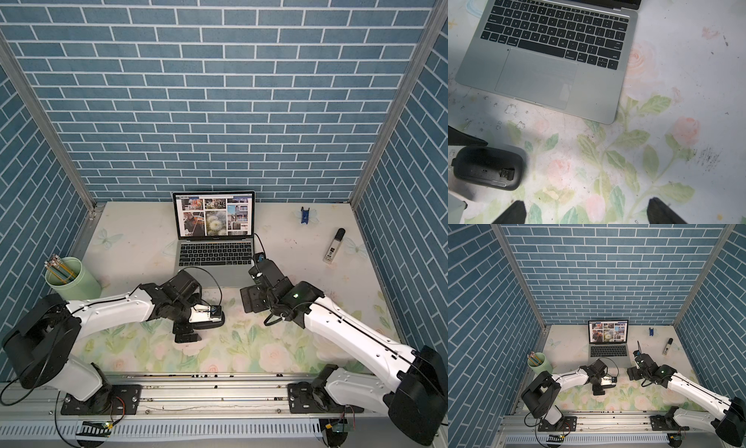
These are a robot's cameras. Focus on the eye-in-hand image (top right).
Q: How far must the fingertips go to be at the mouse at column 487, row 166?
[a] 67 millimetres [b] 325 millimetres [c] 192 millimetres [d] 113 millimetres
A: [c]
